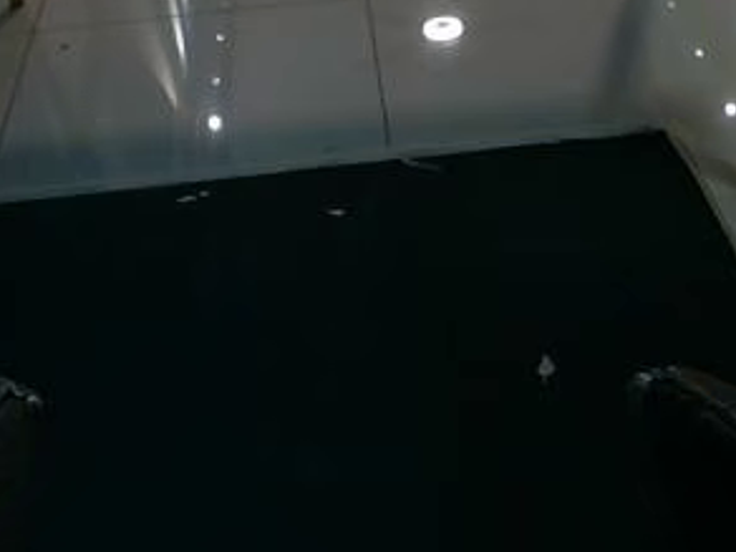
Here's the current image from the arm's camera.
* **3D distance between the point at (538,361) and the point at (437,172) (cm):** 34.5
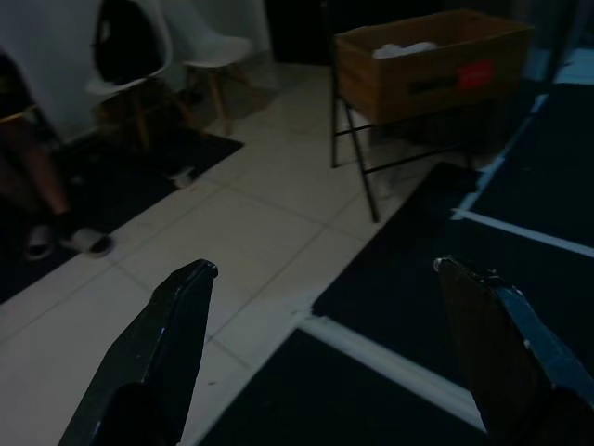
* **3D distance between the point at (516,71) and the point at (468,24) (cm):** 27.3
